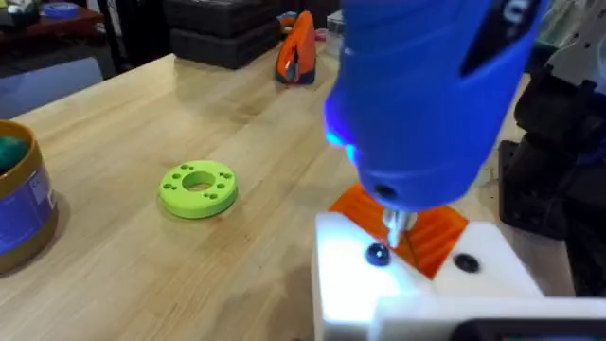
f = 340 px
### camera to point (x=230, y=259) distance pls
13.6 in.

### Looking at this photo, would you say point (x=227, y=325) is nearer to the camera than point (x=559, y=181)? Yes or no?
Yes.

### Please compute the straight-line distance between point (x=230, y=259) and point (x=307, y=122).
Roughly 11.7 in.

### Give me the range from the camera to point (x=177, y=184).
15.7 in or so.

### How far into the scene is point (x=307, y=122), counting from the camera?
22.6 in from the camera.

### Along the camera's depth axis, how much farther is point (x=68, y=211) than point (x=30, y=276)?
Depth difference is 2.6 in.

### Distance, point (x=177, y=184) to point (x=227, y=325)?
About 7.0 in, straight-line.

